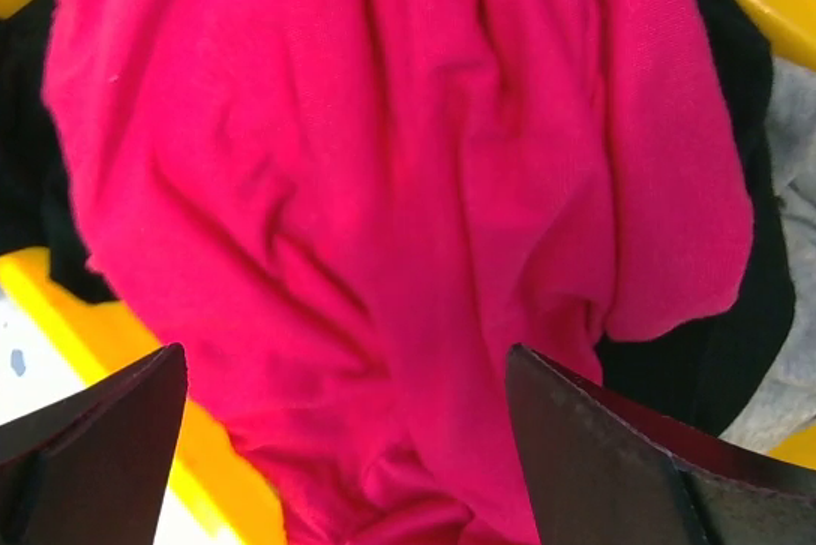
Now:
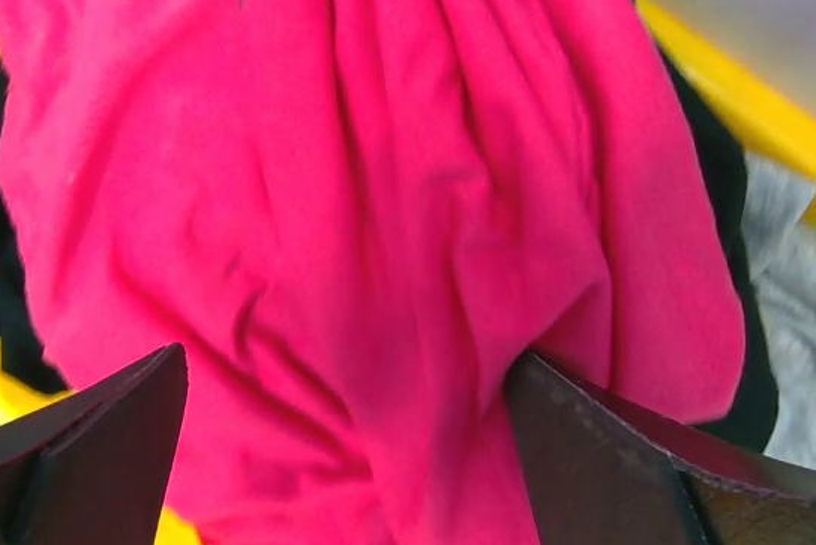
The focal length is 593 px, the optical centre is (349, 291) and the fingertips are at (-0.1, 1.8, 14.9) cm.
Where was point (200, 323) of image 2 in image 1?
[232, 226]
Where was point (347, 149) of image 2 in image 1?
[371, 46]
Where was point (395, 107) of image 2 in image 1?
out of view
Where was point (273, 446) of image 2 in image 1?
[299, 347]
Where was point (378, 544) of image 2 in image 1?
[397, 441]
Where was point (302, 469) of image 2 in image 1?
[326, 371]
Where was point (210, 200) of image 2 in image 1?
[243, 100]
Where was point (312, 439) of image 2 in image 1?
[335, 341]
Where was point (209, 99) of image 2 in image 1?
out of view
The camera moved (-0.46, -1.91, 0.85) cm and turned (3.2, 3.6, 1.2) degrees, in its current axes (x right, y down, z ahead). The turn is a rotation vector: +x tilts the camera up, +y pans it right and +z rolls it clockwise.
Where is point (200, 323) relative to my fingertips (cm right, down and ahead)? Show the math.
In image 1: (232, 226)
Lens distortion: small
Without the rotation = (232, 226) rotated by (-3.2, -3.6, -1.2) degrees = (192, 262)
Shift in y = 262 − 323 = -61 px
Pixels from centre = 262 − 291 = -29 px
Depth = (focal length × move down − pixels from centre × move ahead) / shift = (593 × (-1.91) − (-29) × 0.85) / (-61) = (-1132.63 − (-24.65)) / (-61) = -1107.98 / (-61) = 18.2 cm
Right of the camera = (x − centre x) × depth / focal length = (200 − 349) × 18.2 / 593 = -4.6 cm
Down from the camera = (y − centre y) × depth / focal length = (323 − 291) × 18.2 / 593 = 1.0 cm
From the fingertips = (right, down, depth) − fingertips = (-4.6, 1.0, 18.2) − (-0.1, 1.8, 14.9) = (-4.5, -0.8, 3.3) cm
Between the fingers? no
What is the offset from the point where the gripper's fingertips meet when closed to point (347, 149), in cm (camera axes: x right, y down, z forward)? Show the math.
In image 1: (371, 46)
Lens distortion: small
Without the rotation = (371, 46) rotated by (-3.2, -3.6, -1.2) degrees = (329, 84)
Shift in y = 84 − 149 = -65 px
Pixels from centre = 84 − 291 = -207 px
Depth = (focal length × move down − pixels from centre × move ahead) / shift = (593 × (-1.91) − (-207) × 0.85) / (-65) = (-1132.63 − (-175.95)) / (-65) = -956.68 / (-65) = 14.7 cm
Right of the camera = (x − centre x) × depth / focal length = (347 − 349) × 14.7 / 593 = 0.0 cm
Down from the camera = (y − centre y) × depth / focal length = (149 − 291) × 14.7 / 593 = -3.5 cm
From the fingertips = (right, down, depth) − fingertips = (0.0, -3.5, 14.7) − (-0.1, 1.8, 14.9) = (0.1, -5.3, -0.2) cm
Between the fingers? no
